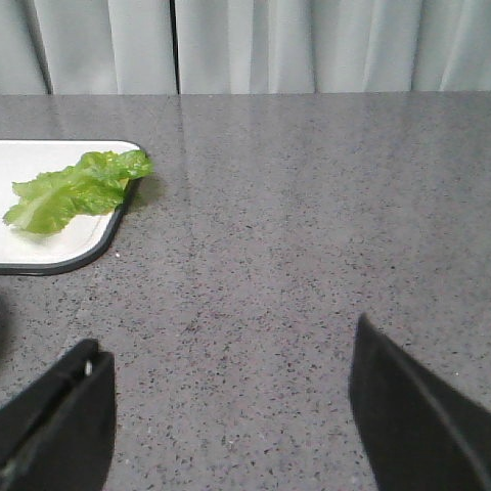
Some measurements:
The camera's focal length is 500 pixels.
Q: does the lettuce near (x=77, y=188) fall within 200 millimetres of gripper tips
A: no
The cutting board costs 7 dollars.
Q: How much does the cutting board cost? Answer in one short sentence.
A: The cutting board costs 7 dollars.
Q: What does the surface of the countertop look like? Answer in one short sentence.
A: It is grey-brown with fine dark and light speckles.
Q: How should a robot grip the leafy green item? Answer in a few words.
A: Gently, to avoid crushing it.
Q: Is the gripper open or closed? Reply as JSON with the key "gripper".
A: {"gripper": "open"}
